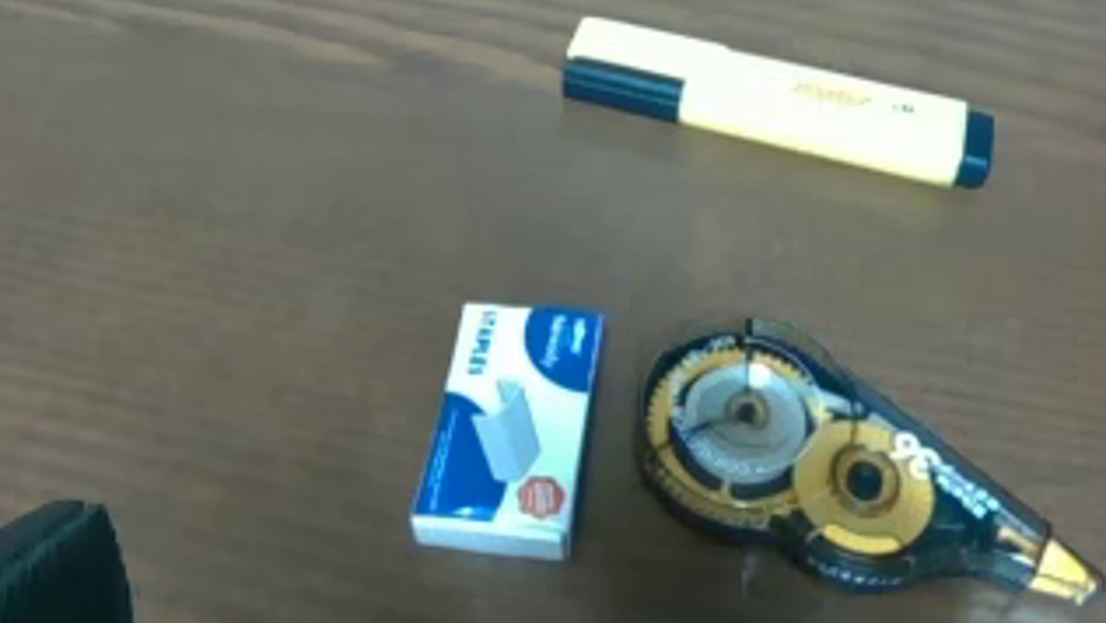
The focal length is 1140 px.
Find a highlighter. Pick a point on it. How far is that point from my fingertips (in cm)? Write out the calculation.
Where the fingertips would meet: pixel (625, 569), depth ~ 9.5 cm
Highlighter: pixel (656, 75), depth ~ 30.8 cm
Ahead = object depth - fingertip depth = 30.8 - 9.5 = 21.3 cm
Right of the fingertips ~ 0.6 cm
Down from the fingertips ~ -5.9 cm
Total distance = sqrt(ahead**2 + right**2 + down**2) = sqrt(21.3**2 + 0.6**2 + (-5.9)**2) = 22.1 cm
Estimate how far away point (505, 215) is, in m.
0.29
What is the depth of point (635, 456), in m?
0.24
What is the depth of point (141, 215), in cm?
28.1
